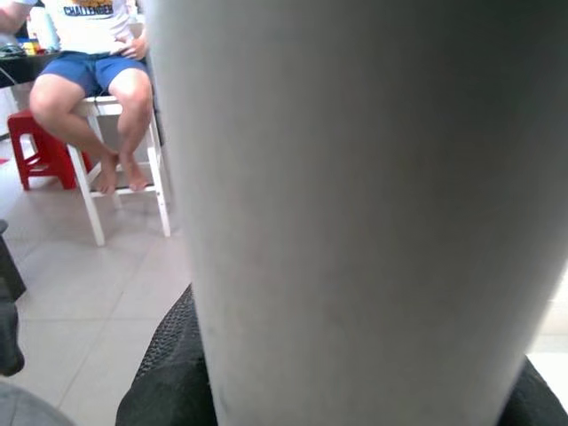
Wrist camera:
How far off is the point at (241, 345) from whoever took this picture, in centimeters?

6cm

How far off is the point at (264, 82) from whoever took this picture, in centimeters?

4cm

How far off is the point at (319, 15) from whoever took this picture, in centimeters?

4cm

How far off is the point at (173, 66) from whoever took this picture, in centimeters?

5cm

